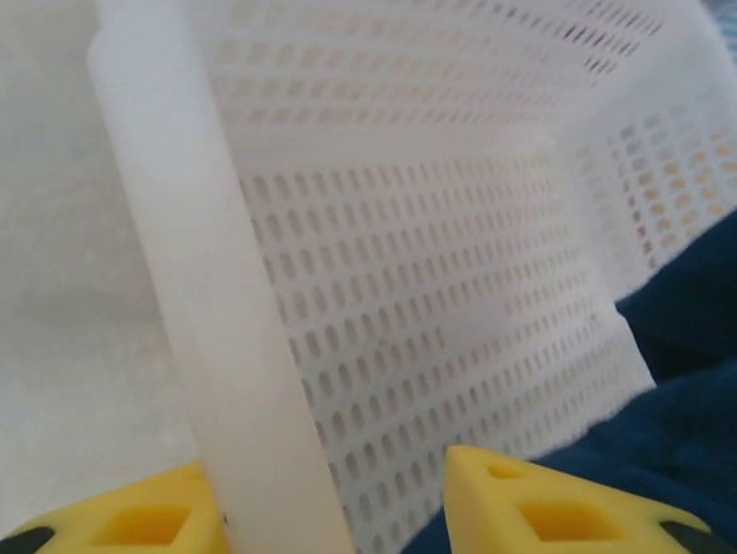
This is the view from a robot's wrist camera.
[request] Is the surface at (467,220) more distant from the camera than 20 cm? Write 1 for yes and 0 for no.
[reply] 1
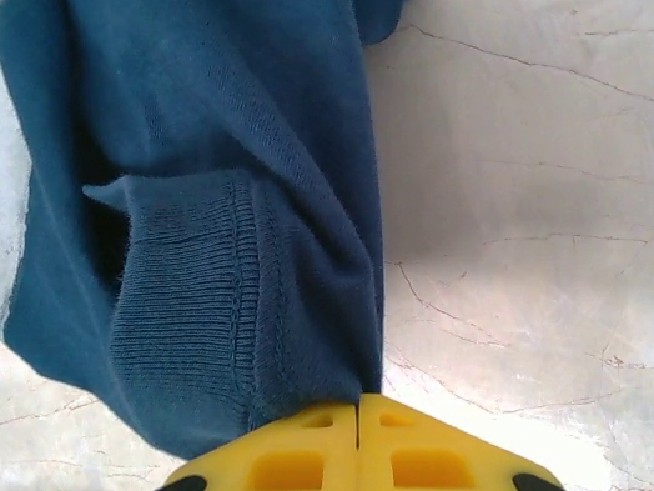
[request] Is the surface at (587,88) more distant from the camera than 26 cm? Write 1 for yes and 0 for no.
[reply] 0
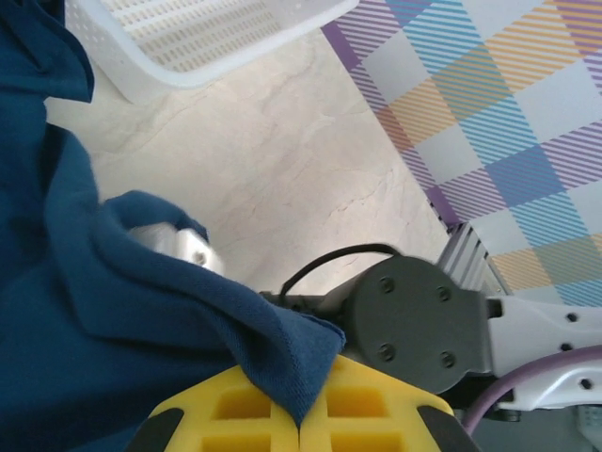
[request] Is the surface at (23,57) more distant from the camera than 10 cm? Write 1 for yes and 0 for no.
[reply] 1
